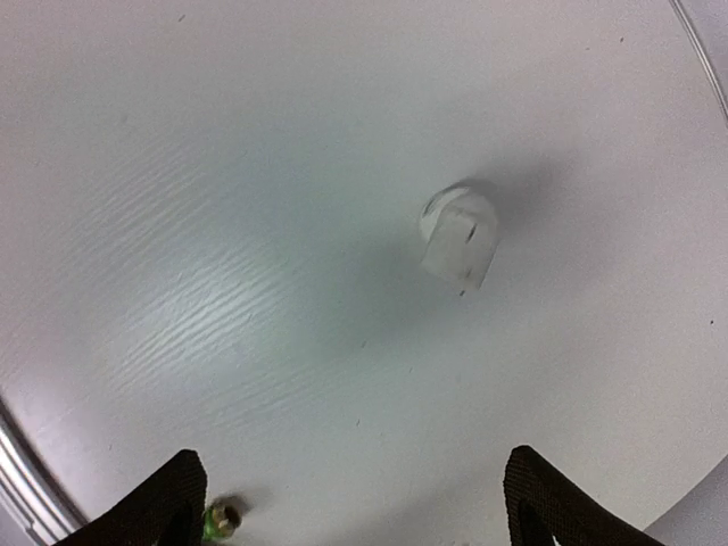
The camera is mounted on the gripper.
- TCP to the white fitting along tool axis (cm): 16
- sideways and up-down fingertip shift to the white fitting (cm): 6 to the right, 1 up
